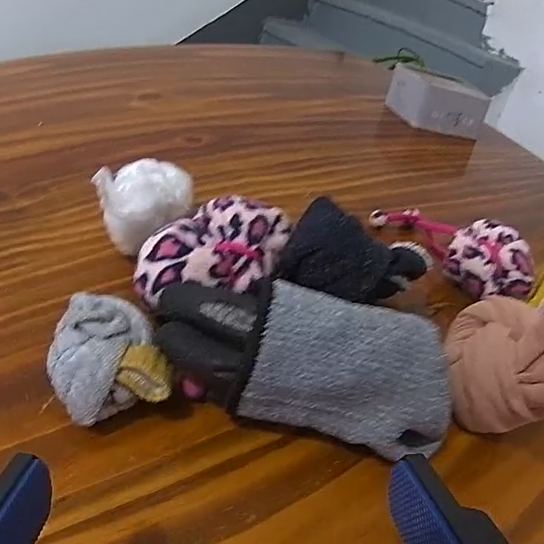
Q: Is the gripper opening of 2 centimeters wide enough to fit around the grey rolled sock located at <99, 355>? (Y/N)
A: N
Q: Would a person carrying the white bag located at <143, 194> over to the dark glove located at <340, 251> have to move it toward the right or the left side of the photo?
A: right
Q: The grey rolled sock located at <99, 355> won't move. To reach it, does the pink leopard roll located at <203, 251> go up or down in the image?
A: down
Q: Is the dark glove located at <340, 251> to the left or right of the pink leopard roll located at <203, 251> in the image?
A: right
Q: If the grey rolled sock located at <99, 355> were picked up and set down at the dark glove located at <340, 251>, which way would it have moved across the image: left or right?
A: right
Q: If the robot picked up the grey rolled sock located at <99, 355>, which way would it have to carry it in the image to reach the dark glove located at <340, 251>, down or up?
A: up
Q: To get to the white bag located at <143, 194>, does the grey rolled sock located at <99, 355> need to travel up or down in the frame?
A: up
